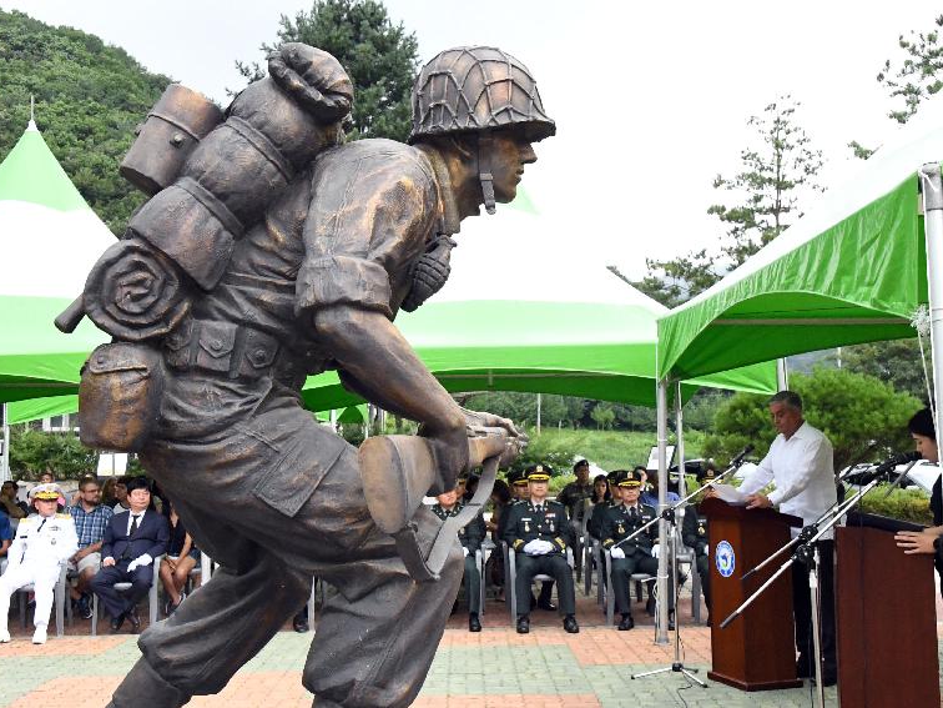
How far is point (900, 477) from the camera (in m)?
4.984
